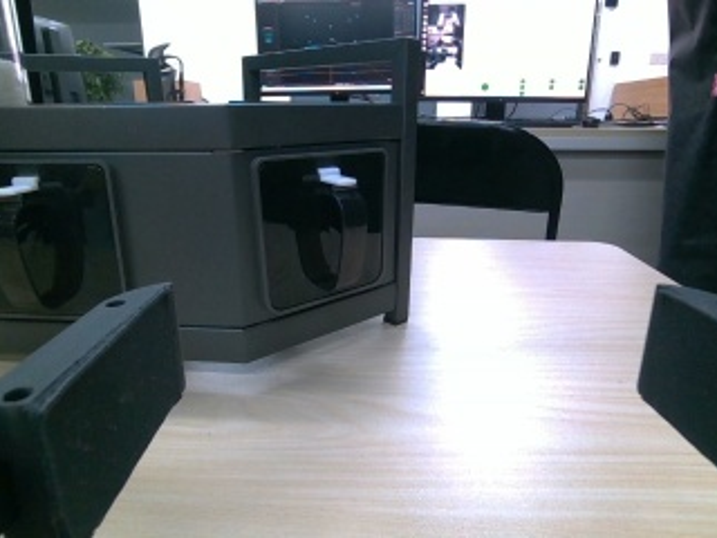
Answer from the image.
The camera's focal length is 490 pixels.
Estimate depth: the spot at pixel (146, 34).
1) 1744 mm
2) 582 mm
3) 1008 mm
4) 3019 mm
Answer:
4
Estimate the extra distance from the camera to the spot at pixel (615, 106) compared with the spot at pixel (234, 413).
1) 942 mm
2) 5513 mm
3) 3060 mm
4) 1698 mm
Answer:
4
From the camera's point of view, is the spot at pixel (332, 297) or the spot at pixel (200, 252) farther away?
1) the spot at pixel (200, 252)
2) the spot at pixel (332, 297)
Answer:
2
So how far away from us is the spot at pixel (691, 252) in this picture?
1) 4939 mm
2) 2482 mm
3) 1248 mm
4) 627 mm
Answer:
3
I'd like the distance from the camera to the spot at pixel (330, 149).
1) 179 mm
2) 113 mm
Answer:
1
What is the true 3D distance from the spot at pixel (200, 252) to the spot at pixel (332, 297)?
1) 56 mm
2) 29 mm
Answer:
1
